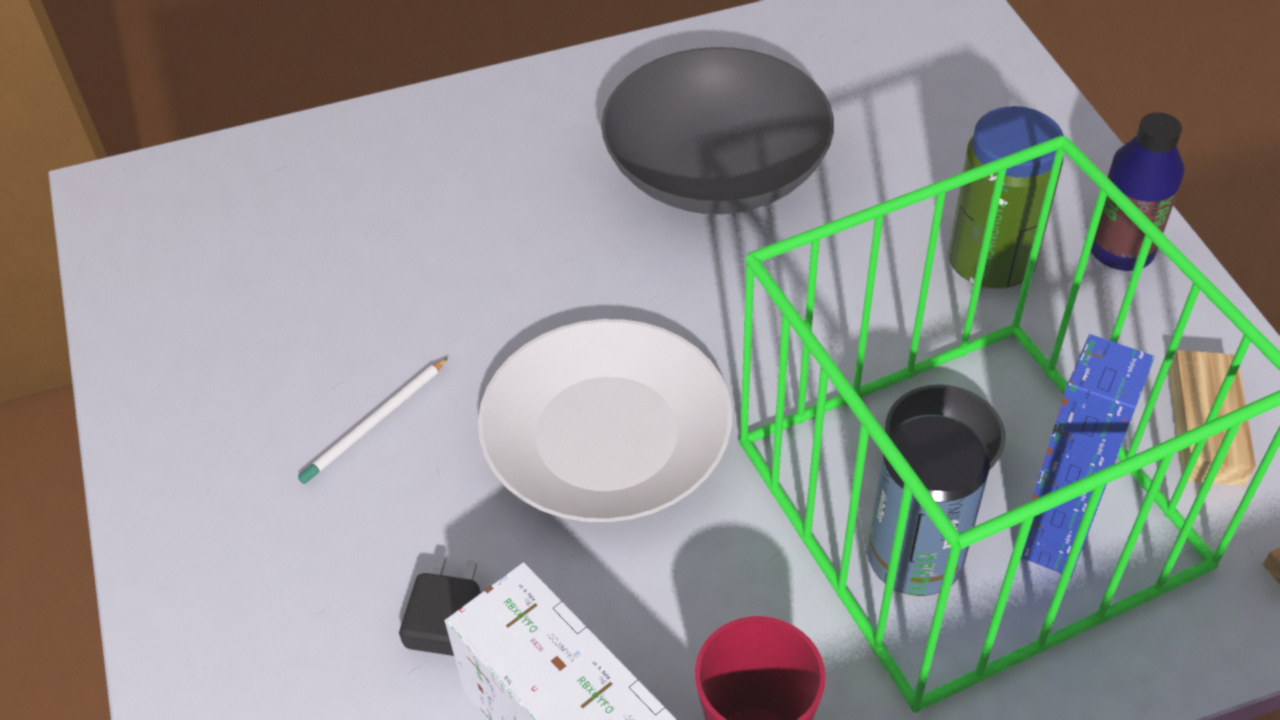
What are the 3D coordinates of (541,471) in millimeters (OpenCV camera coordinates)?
(-71, 80, 1054)

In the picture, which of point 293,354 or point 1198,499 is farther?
point 293,354

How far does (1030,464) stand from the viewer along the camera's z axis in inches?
41.43

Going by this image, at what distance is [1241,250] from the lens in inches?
91.00

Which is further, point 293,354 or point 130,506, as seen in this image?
point 293,354

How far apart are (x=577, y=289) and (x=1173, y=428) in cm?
46.3

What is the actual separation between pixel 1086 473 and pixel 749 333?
231mm

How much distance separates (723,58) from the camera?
4.200 feet

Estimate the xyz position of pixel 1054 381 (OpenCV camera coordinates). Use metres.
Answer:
(0.308, 0.016, 1.092)

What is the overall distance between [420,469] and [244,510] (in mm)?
128

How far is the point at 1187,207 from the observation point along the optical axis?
2.38m

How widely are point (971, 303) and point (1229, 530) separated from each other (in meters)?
0.24

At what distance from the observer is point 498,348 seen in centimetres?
113.7

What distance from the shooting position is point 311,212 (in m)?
1.24

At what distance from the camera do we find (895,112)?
50.97 inches

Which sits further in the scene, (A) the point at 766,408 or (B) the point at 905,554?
(A) the point at 766,408

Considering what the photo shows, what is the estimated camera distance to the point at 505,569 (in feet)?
3.32
